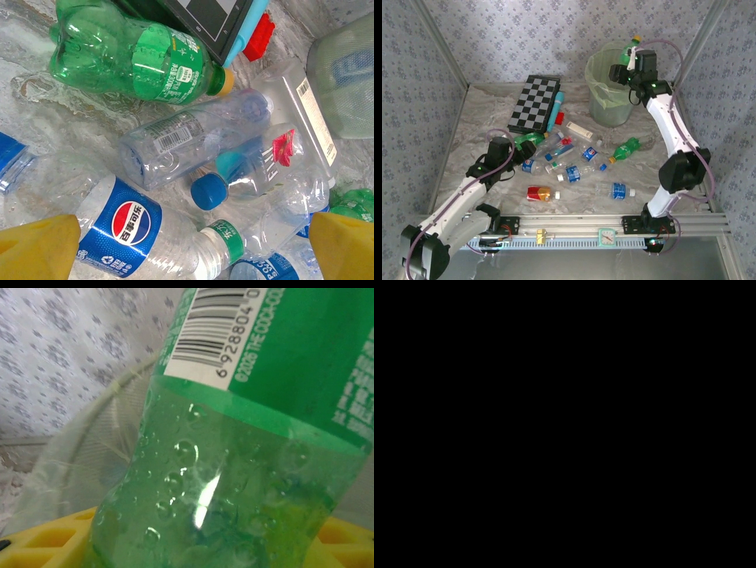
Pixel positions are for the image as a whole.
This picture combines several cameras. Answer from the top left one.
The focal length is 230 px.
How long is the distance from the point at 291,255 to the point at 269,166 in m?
0.166

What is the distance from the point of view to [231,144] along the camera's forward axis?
21.4cm

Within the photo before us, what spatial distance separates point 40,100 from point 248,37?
23.2 centimetres

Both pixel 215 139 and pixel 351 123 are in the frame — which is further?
pixel 351 123

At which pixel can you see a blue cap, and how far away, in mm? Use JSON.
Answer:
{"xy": [209, 191], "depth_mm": 204}

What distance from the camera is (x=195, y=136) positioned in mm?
180

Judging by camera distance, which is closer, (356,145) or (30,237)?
(30,237)

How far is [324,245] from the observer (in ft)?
0.273

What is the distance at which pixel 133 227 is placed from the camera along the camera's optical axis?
143 millimetres

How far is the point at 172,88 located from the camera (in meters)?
0.176

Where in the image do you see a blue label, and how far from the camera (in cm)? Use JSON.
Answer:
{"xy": [125, 224], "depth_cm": 14.0}

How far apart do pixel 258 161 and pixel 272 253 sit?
0.092 meters

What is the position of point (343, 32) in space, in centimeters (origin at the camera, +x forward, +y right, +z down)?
(39.1, 26.5, -18.7)

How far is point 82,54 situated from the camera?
13.5 cm

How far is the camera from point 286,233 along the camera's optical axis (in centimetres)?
24.1

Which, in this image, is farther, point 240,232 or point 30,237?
point 240,232

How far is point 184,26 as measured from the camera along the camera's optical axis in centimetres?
20.0

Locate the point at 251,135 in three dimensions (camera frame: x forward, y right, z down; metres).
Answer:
(0.233, 0.062, -0.005)

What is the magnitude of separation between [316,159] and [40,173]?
316mm
